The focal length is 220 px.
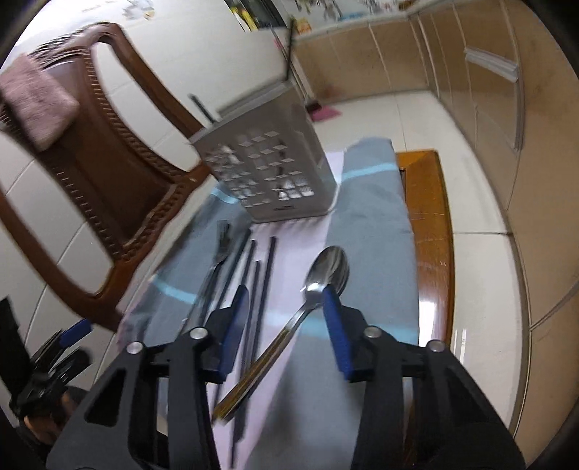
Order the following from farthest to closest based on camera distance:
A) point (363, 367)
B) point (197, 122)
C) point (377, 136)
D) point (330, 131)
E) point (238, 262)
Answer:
1. point (330, 131)
2. point (377, 136)
3. point (197, 122)
4. point (238, 262)
5. point (363, 367)

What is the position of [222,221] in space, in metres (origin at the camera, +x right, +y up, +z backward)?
(-0.117, 0.024, -0.395)

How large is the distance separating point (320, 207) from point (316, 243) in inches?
1.98

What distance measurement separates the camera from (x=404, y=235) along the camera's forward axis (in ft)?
0.65

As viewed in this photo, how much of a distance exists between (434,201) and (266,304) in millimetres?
223

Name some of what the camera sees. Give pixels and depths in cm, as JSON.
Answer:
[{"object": "spoon", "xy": [326, 271], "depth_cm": 20.4}, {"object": "grey slotted utensil holder", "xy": [268, 170], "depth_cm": 25.5}]

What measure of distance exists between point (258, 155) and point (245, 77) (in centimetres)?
124.4

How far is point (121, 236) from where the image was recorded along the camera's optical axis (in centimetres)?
28.4

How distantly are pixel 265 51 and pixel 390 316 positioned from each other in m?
1.81

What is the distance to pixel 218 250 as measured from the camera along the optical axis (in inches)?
13.20

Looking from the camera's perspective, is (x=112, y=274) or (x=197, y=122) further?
(x=197, y=122)

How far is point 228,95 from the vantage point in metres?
1.00

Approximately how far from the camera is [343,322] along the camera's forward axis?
8.6 centimetres

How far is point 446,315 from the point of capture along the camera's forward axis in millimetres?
139

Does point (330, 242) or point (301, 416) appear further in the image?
point (330, 242)

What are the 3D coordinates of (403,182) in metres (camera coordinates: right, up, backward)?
(0.151, 0.067, -0.254)

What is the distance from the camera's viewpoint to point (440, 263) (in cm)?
17.0

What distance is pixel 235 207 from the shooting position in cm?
40.8
